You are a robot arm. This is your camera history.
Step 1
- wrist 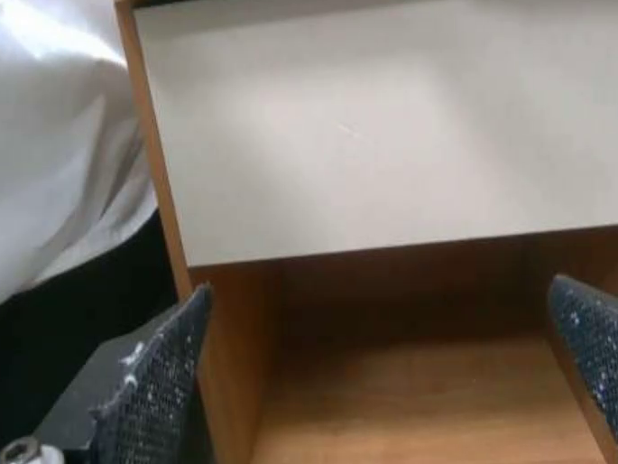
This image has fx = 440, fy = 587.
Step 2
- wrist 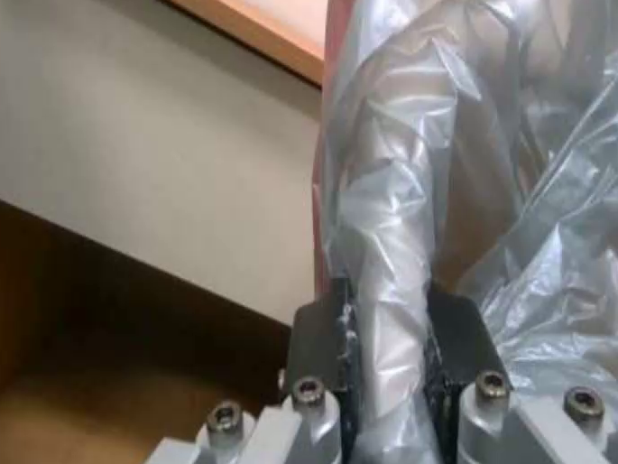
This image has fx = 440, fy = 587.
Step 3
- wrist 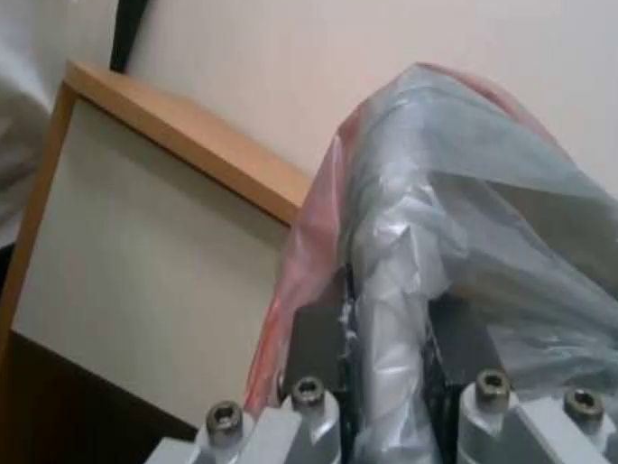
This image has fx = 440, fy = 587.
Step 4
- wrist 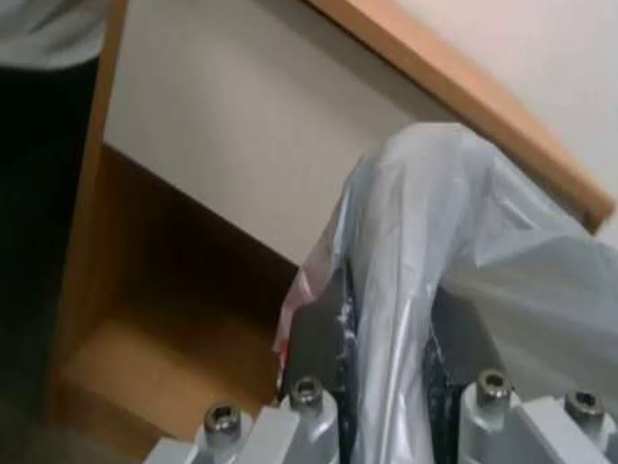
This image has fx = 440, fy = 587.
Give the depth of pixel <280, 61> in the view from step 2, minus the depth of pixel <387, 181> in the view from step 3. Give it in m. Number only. 0.20
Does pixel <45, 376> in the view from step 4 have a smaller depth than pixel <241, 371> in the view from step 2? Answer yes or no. Yes.
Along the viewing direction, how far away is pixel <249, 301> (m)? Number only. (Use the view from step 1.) 0.51
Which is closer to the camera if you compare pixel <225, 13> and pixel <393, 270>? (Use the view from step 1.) pixel <225, 13>
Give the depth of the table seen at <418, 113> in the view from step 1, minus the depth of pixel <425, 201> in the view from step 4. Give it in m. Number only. 0.18
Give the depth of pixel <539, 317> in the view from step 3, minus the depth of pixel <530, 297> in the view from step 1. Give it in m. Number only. -0.47
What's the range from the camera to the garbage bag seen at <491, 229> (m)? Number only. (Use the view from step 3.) 0.14
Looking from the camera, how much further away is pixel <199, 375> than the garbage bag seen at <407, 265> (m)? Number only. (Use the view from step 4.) 0.43
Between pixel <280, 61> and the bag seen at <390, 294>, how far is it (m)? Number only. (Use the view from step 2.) 0.25
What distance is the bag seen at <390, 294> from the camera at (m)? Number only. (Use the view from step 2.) 0.11
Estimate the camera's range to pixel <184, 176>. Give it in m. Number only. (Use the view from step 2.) 0.35
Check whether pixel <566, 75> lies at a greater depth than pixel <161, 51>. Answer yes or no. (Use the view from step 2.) No.
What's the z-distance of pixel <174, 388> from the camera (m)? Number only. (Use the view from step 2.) 0.59
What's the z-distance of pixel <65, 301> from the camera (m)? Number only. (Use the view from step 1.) 0.36
